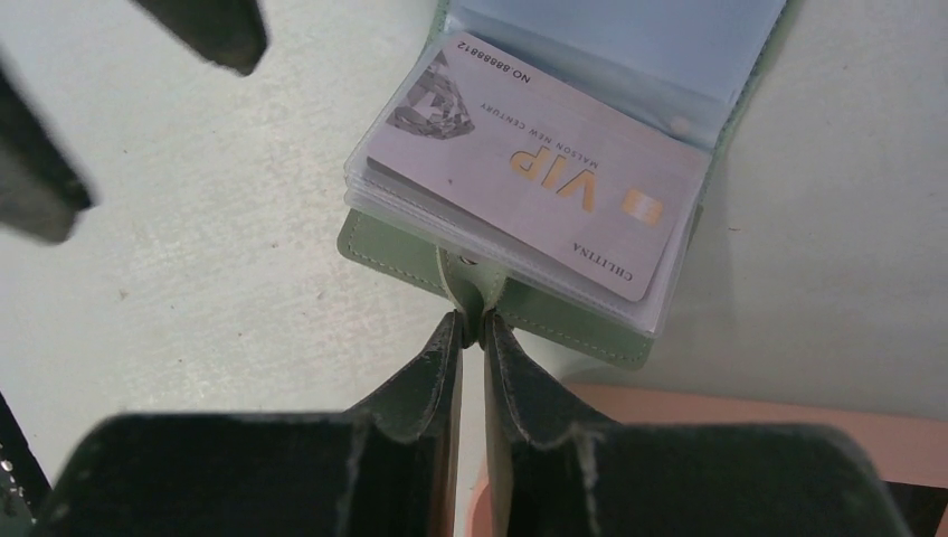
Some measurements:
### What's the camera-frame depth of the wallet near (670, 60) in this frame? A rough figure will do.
15cm

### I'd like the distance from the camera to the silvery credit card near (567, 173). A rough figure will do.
14cm

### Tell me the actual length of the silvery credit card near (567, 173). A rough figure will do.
8cm

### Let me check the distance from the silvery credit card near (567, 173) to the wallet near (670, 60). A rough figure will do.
6cm

